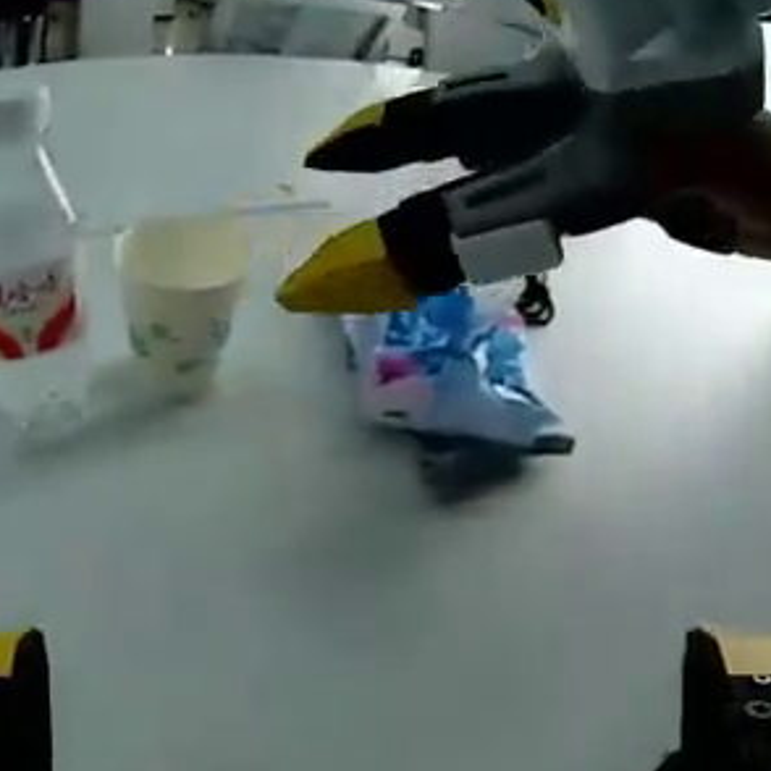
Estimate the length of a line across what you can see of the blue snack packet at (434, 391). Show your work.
Physical size ≈ 9.5 cm
Endpoints: (363, 411), (525, 367)
Size in pixels = √((525 - 363)² + (411 - 367)²) = 168 px
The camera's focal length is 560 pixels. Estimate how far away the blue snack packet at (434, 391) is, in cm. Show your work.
Depth = focal length · physical size / size in pixels = 560 · 9.5 / 168 = 31.7 cm
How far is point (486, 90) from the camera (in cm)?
19.2
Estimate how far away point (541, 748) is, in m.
0.207
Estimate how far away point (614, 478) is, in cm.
33.0
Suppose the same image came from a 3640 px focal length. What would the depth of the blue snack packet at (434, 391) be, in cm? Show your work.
Depth = focal length · physical size / size in pixels = 3640 · 9.5 / 168 = 205.8 cm
